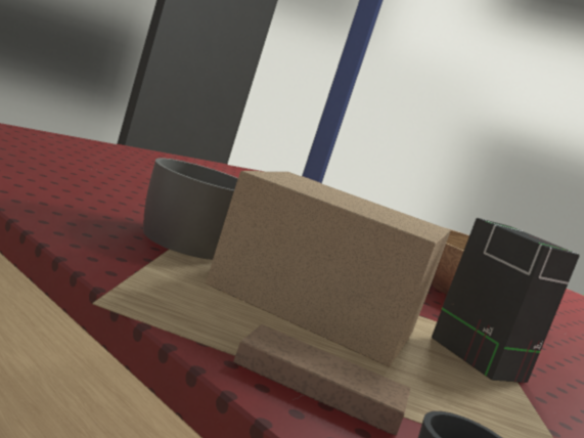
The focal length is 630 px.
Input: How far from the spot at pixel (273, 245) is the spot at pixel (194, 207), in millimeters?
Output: 98
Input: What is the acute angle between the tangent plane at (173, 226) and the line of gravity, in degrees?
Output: 9
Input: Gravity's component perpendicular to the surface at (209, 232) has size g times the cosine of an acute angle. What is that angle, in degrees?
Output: 83
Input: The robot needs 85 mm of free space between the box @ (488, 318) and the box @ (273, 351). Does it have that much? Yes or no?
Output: Yes
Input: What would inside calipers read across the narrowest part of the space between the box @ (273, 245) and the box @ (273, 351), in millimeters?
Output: 58
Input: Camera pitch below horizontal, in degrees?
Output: 10
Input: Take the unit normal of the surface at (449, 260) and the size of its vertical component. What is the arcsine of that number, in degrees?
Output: 11
